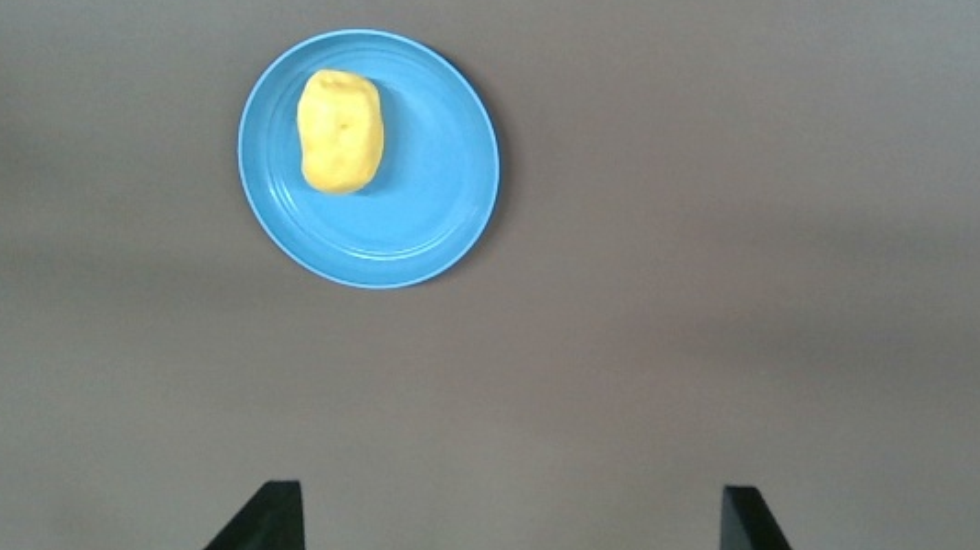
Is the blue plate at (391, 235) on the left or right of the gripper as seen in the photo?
left

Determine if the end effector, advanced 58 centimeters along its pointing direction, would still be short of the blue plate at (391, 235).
No.

